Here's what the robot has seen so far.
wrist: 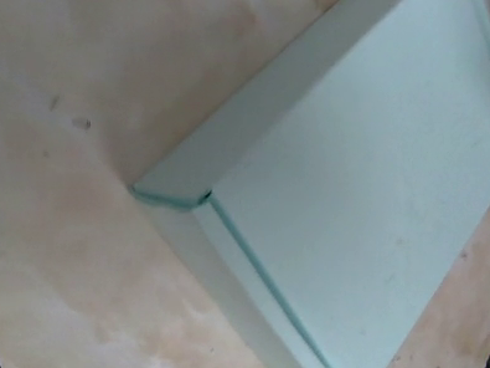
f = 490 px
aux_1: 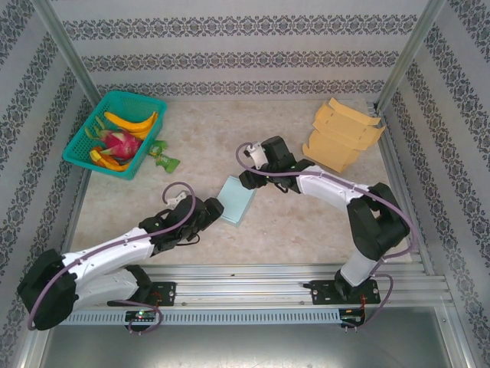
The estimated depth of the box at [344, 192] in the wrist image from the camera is 15.5 cm.
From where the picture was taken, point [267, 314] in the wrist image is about 14.2 cm away.
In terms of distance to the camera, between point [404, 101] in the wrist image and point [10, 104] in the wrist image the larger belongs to point [404, 101] in the wrist image.
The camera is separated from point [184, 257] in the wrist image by 16.2 cm.
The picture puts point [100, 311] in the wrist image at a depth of 15.0 cm.
